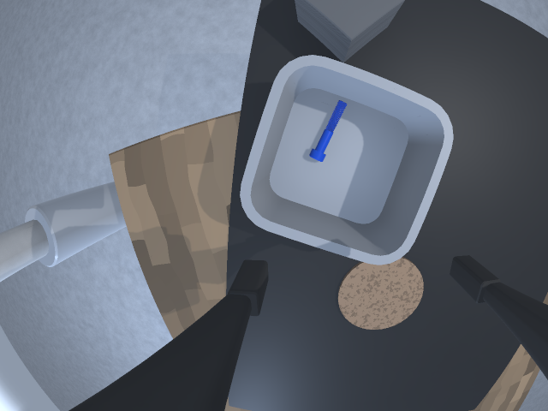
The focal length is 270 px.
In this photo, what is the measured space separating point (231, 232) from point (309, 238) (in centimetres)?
10.5

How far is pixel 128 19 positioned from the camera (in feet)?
3.252

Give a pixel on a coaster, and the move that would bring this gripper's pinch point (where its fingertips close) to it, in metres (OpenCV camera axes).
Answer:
[380,294], offset (0.067, 0.062, 0.141)

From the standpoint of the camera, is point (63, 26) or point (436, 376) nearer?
point (436, 376)

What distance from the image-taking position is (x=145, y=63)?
1.034 metres

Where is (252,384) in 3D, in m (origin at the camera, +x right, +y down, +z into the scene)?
(-0.035, 0.234, 0.298)

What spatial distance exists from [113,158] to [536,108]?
1.491ft

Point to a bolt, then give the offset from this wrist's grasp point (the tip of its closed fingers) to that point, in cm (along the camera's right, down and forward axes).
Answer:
[328,133], offset (0.7, -8.2, 10.6)

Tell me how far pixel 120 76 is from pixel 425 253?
1.405 m

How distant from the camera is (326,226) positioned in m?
0.189

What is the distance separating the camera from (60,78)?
1119mm

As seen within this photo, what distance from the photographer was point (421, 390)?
26.8 centimetres

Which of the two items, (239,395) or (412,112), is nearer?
(412,112)

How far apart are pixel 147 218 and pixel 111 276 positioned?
1414mm

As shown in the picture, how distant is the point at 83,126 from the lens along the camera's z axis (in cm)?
115.7

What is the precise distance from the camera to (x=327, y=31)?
0.163 m

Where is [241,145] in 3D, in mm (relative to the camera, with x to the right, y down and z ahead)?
(-29, -52, 228)

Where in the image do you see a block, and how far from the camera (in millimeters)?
(346, 21), 142 millimeters

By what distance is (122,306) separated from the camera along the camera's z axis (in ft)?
4.565

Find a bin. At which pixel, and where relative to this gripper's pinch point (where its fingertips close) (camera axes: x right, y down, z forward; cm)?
[359, 164], offset (3.6, -5.9, 11.8)

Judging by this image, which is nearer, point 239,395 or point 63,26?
point 239,395
